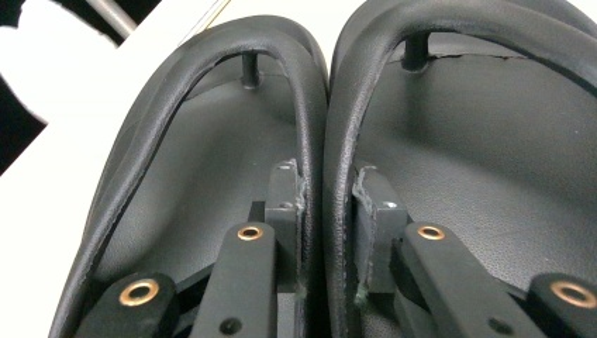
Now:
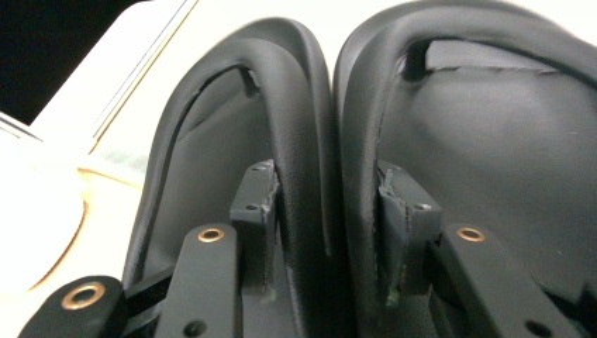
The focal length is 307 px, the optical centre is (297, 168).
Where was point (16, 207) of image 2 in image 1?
[117, 97]
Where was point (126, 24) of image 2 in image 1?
out of view
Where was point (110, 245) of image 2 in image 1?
hidden
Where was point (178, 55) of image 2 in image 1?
out of view
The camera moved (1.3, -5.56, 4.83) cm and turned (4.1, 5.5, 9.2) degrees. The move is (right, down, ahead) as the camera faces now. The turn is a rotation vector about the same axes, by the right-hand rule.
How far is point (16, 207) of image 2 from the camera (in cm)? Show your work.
Same point in image 1: (117, 97)
Lens distortion: small
Corrected for the turn = (117, 97) rotated by (-4.1, -5.5, -9.2) degrees = (69, 149)
Shift in y = 149 − 207 = -58 px
Pixels from centre = 149 − 168 = -19 px
Depth = (focal length × move down − pixels from centre × move ahead) ÷ shift = (307 × (-5.56) − (-19) × 4.83) ÷ (-58) = (-1706.92 − (-91.77)) ÷ (-58) = -1615.15 ÷ (-58) = 27.8 cm
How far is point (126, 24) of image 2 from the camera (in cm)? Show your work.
Same point in image 1: out of view, so can't triangulate
Depth ≈ 37.8 cm
